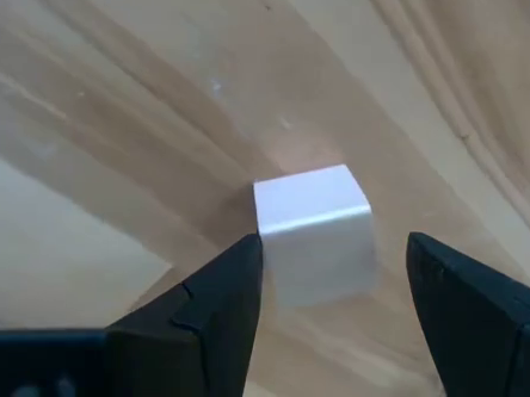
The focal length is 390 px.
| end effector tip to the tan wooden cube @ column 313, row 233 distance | 1.1 centimeters. |
